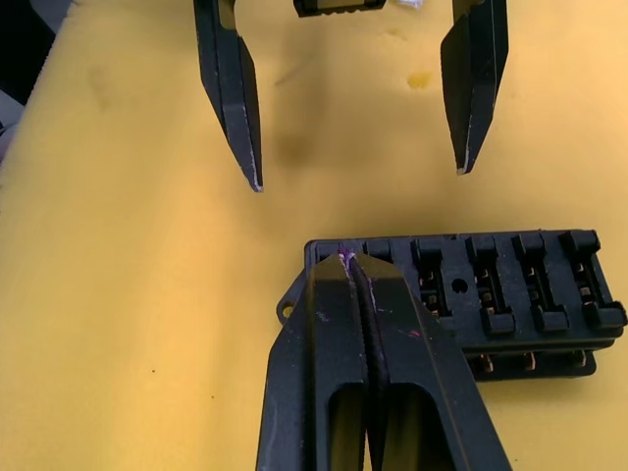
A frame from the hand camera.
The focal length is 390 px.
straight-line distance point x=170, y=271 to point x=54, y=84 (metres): 0.13
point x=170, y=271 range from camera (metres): 0.15
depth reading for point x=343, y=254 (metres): 0.11
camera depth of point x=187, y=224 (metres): 0.15
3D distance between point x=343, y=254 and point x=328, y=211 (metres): 0.05
